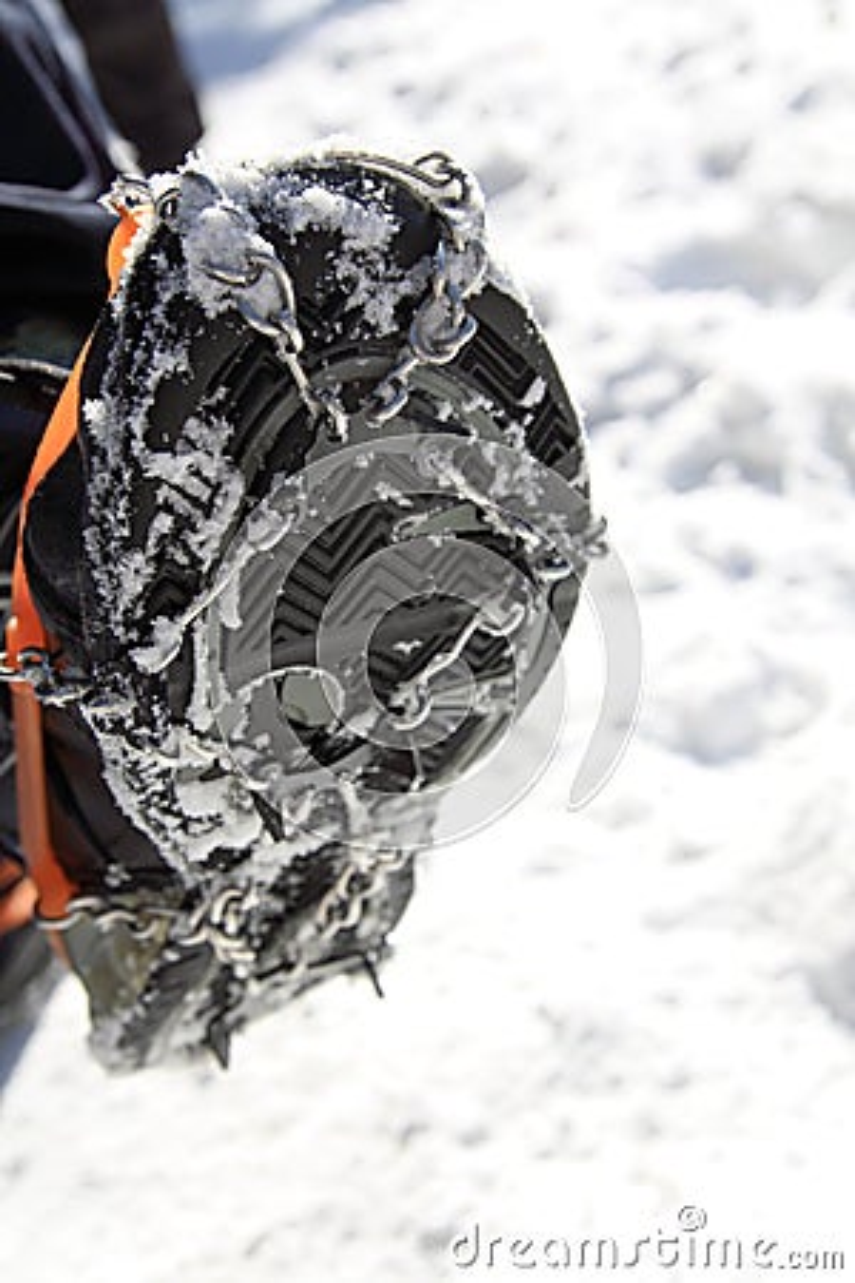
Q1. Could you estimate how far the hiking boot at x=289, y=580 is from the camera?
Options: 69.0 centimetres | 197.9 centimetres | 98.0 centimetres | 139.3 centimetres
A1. 69.0 centimetres

